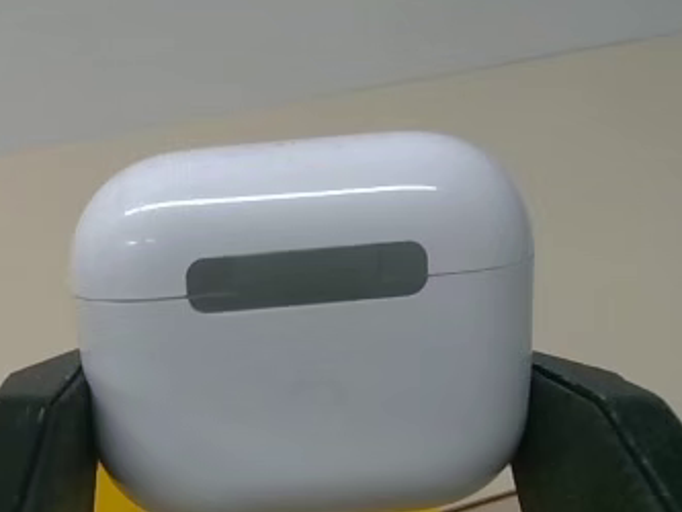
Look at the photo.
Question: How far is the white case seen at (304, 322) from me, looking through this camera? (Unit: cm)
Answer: The z-distance from the camera to the white case seen at (304, 322) is 8.3 cm.

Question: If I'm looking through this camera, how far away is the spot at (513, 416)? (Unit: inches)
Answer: From the lens, the spot at (513, 416) is about 3.5 in away.

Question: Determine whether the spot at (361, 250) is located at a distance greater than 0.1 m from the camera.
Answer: Nope

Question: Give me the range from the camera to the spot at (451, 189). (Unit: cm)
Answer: The camera is separated from the spot at (451, 189) by 8.4 cm.

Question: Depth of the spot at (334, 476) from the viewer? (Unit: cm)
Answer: Seen from the camera, the spot at (334, 476) lies at a depth of 8.7 cm.

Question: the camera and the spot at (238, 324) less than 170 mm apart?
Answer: Yep

